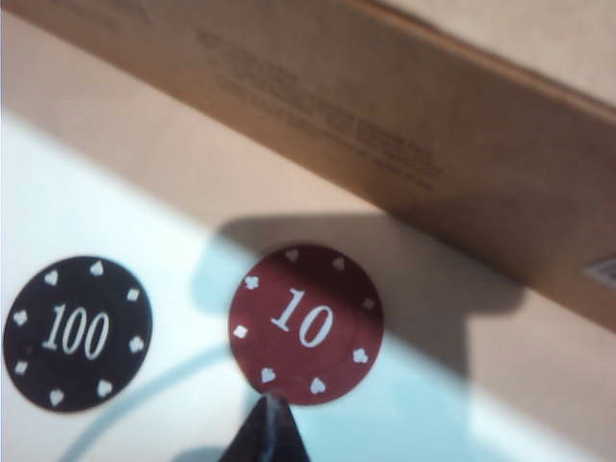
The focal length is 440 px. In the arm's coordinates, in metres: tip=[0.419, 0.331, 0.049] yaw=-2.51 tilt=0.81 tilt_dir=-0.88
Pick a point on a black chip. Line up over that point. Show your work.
Black chip: at (77, 332)
Going straight down, the gripper lands at: (279, 395)
Offset right in the image ≈ -0.052 m
Offset up in the image ≈ 0.013 m
Image right, in the arm's axes = (cos(yaw), sin(yaw)) = (cos(-2.51), sin(-2.51)) = (-0.807, -0.590)
Image up, in the arm's axes = (-sin(yaw), cos(yaw)) = (0.590, -0.807)
Move = offset right × image right + offset up × image up = -0.052 × (-0.807, -0.590) + 0.013 × (0.590, -0.807) = (0.050, 0.020) m
Target = tip + move = (0.419, 0.331) + (0.050, 0.020) = (0.469, 0.351) m
Distance to move = √(0.050² + 0.020²) = 0.054 m
Lined up before moving (within 0.02 m)? 0.054 ≥ 0.02, so no
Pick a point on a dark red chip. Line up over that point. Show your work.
Dark red chip: at (307, 323)
Going straight down, the gripper lands at: (279, 395)
Offset right in the image ≈ 0.007 m
Offset up in the image ≈ 0.016 m
Image right, in the arm's axes = (cos(yaw), sin(yaw)) = (cos(-2.51), sin(-2.51)) = (-0.807, -0.590)
Image up, in the arm's axes = (-sin(yaw), cos(yaw)) = (0.590, -0.807)
Move = offset right × image right + offset up × image up = 0.007 × (-0.807, -0.590) + 0.016 × (0.590, -0.807) = (0.004, -0.017) m
Target = tip + move = (0.419, 0.331) + (0.004, -0.017) = (0.423, 0.314) m
Distance to move = √(0.004² + (-0.017)²) = 0.017 m
Lined up before moving (within 0.02 m)? 0.017 < 0.02, so yes
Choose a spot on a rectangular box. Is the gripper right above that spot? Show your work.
Rectangular box: at (404, 125)
Going straight down, the gripper lands at: (279, 395)
Offset right in the image ≈ 0.025 m
Offset up in the image ≈ 0.046 m
Image right, in the arm's axes = (cos(yaw), sin(yaw)) = (cos(-2.51), sin(-2.51)) = (-0.807, -0.590)
Image up, in the arm's axes = (-sin(yaw), cos(yaw)) = (0.590, -0.807)
Move = offset right × image right + offset up × image up = 0.025 × (-0.807, -0.590) + 0.046 × (0.590, -0.807) = (0.007, -0.052) m
Target = tip + move = (0.419, 0.331) + (0.007, -0.052) = (0.426, 0.279) m
Distance to move = √(0.007² + (-0.052)²) = 0.052 m
Lined up (within 0.02 m)? 0.052 ≥ 0.02, so no
